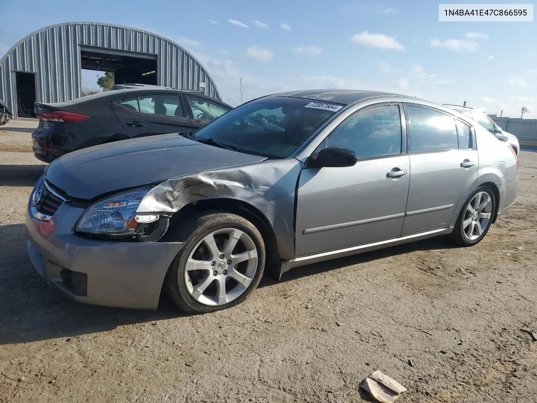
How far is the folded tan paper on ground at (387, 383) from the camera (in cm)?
246.5
